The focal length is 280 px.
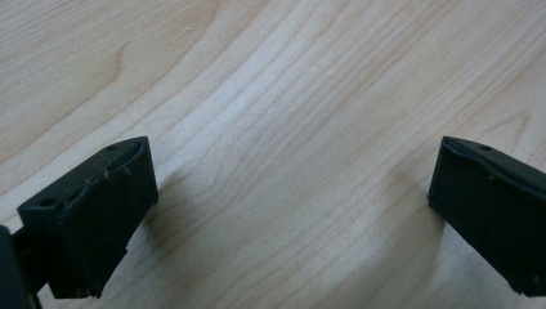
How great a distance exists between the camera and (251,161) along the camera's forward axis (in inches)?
3.94

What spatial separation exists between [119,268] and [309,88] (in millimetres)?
92

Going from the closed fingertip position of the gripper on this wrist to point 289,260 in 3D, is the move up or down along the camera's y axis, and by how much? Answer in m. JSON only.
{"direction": "down", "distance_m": 0.031}

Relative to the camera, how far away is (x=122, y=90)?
0.11m

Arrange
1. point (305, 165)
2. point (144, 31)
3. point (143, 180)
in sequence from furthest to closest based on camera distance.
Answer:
point (144, 31), point (305, 165), point (143, 180)

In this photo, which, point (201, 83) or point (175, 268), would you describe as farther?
point (201, 83)

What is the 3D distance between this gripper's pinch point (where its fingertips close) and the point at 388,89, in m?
0.05

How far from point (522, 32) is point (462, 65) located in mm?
36

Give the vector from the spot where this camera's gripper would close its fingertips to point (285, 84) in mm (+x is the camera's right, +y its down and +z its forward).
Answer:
(-5, -30, 1)

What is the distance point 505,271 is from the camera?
0.06 metres

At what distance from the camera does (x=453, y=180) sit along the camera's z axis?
7.6 cm

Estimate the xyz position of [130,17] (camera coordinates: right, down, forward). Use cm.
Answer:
(-6.5, -6.2, 12.6)

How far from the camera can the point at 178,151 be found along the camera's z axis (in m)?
0.10

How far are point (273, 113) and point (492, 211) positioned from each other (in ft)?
0.24

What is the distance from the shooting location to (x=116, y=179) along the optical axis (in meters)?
0.07

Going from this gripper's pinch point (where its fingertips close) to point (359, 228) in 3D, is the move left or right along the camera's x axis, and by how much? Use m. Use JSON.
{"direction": "right", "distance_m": 0.019}

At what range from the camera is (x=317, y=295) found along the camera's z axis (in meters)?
0.08

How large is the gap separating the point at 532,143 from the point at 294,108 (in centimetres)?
9.0

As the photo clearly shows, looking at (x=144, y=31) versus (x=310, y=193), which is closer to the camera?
(x=310, y=193)

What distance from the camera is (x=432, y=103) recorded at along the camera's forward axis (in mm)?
110

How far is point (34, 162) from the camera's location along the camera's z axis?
0.10 m

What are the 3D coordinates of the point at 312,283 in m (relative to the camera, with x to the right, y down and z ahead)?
(0.012, 0.039, 0.085)

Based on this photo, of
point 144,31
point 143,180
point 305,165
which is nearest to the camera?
point 143,180

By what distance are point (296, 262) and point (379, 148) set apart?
5.0cm

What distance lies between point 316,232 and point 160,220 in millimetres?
51

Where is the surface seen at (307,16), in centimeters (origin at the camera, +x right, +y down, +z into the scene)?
(1.5, -6.3, 12.7)
